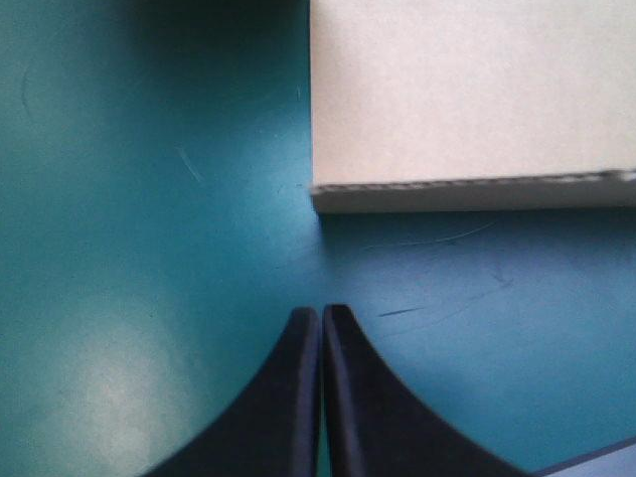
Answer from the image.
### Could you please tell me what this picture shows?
It shows a pale beige, flat-topped rectangular object on a scuffed teal surface, with dark gripper fingers reaching in from the bottom edge.

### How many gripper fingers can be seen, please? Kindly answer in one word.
Two

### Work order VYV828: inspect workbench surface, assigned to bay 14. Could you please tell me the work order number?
The work order number is VYV828.

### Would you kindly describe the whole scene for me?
A teal, slightly shiny surface with a few scratches fills most of the view. A beige, cardboard-like rectangular object lies at the upper right, partly cut off by the edge of the photo. Two dark, tapered gripper fingers point up from the bottom, and a sliver of something pale shows in the lower right corner.

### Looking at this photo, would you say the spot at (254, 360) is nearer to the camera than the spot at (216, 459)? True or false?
False

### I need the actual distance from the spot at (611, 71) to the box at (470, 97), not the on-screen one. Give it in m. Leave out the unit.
0.054

